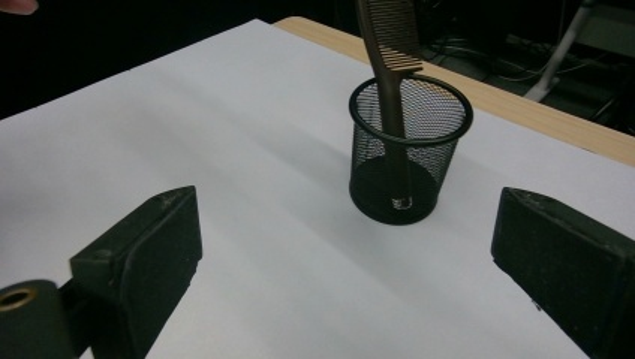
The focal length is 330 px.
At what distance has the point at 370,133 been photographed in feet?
0.728

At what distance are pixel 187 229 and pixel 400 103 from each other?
218 mm

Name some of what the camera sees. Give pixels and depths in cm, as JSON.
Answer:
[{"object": "dark brown comb", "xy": [388, 51], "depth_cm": 25.4}]

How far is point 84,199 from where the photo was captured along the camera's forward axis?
31.5cm

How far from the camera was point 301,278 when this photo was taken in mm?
255

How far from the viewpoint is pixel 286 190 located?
0.316 m

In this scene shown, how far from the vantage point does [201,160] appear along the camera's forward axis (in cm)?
34.7

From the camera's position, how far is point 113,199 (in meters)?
0.314

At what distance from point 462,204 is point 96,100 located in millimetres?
463

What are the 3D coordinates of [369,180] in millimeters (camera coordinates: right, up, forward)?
(42, -1, 262)

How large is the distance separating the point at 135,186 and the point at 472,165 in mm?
341

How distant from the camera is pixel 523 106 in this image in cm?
43.2

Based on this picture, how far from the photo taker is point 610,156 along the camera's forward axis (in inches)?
14.32

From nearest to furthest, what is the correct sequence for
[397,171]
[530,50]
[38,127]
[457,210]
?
[397,171] < [457,210] < [38,127] < [530,50]

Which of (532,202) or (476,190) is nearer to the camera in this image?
(532,202)

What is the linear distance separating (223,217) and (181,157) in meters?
0.101

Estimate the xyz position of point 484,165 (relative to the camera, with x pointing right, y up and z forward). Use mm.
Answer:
(171, 14, 331)
